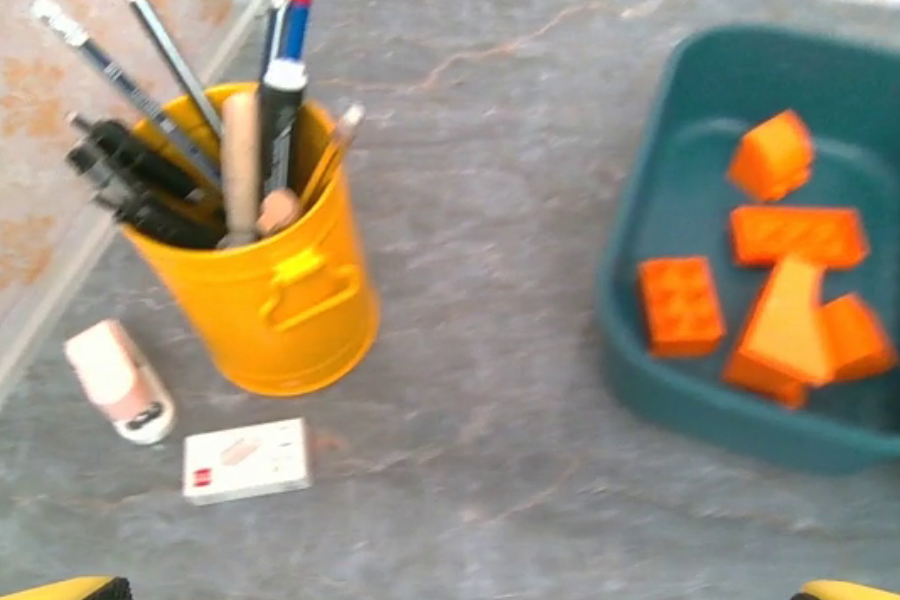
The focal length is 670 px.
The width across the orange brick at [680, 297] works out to 4 cm.
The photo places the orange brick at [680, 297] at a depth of 33 cm.
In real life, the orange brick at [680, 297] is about 5 cm long.
